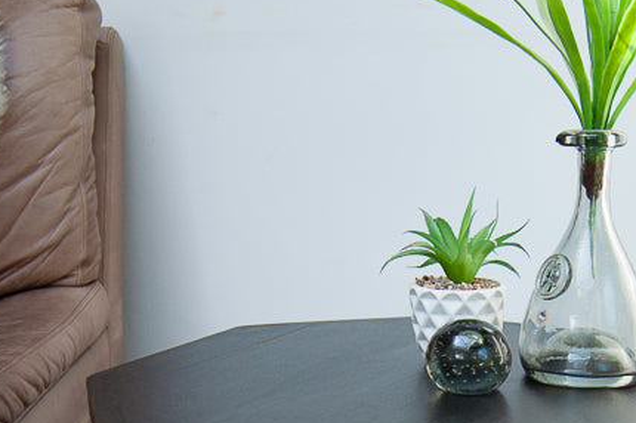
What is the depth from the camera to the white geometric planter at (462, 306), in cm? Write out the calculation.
Edge pixels: (410, 317), (503, 317)
True size across the line of sight ≈ 9.2 cm
Apparent size = 503 - 410 = 93 px
Focal length ≈ 1210 px
Distance from the camera = focal length × true size / apparent size = 1210 × 9.2 / 93 = 119.7 cm
